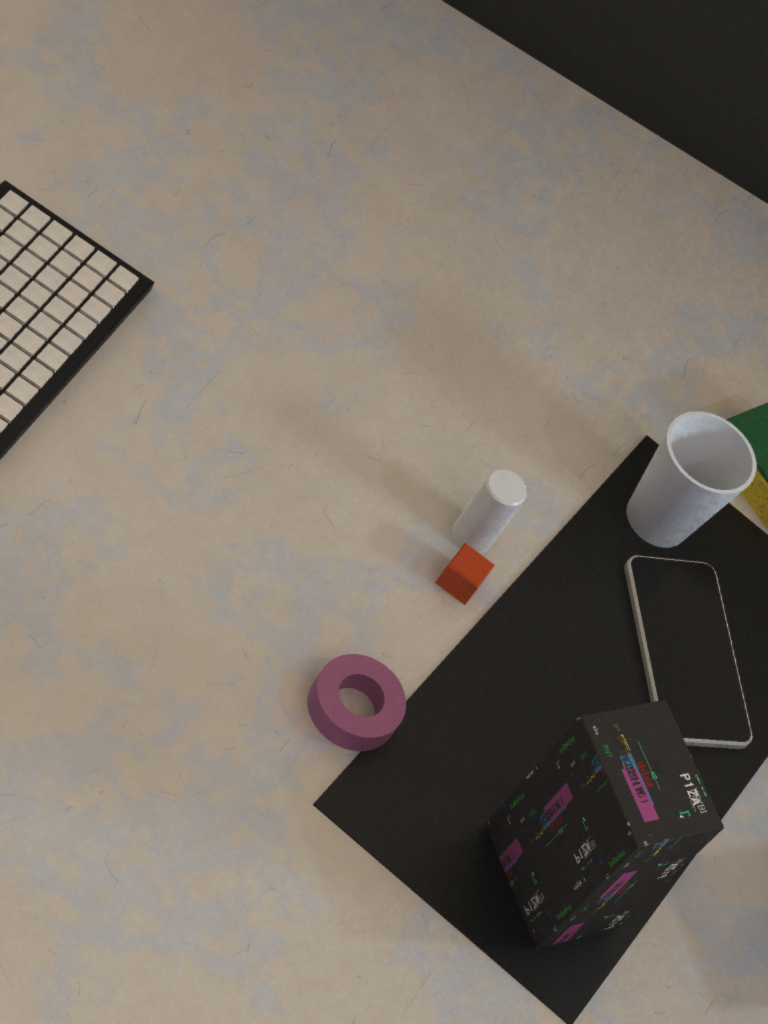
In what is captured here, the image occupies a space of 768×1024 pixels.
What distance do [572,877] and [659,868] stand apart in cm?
5.4

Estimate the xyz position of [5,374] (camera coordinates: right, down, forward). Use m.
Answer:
(-0.255, -0.092, 1.631)

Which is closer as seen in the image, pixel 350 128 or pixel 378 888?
pixel 378 888

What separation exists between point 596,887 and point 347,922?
0.521ft

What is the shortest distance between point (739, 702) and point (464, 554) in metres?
0.225

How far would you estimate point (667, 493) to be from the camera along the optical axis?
172.4cm

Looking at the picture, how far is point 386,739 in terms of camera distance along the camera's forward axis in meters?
1.590

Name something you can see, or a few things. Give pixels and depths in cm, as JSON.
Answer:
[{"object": "block", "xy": [464, 573], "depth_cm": 166.6}, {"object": "cup", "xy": [690, 478], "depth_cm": 170.0}]

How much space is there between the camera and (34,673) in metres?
1.532

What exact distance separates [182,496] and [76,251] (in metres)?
0.201

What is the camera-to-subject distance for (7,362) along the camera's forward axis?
64.44 inches

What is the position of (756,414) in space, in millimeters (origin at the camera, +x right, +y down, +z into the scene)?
(282, -74, 1837)

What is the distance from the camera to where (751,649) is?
1.753 m

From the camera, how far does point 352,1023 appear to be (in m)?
1.478

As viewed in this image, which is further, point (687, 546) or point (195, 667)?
point (687, 546)

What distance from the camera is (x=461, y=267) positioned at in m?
1.862

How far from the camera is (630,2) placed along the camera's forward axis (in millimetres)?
1949

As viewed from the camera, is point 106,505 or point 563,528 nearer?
point 106,505
